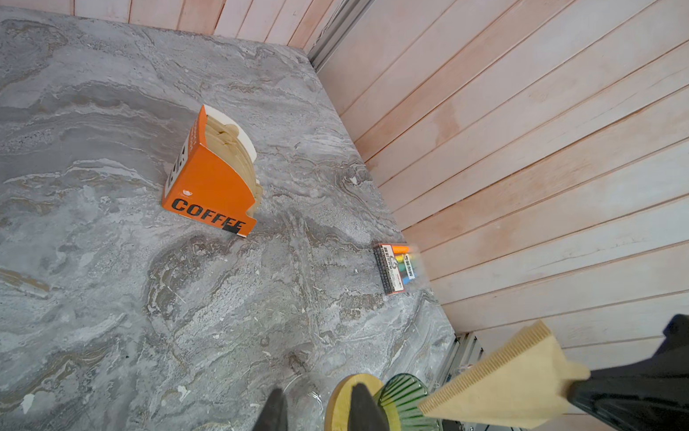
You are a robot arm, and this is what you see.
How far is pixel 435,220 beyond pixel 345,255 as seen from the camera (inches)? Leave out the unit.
7.4
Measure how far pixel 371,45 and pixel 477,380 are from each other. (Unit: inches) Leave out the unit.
26.0
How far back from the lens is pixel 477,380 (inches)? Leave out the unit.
8.0
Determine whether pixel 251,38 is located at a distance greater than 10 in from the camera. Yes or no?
yes
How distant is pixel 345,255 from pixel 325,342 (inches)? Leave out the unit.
5.9
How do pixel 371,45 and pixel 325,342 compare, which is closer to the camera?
pixel 325,342
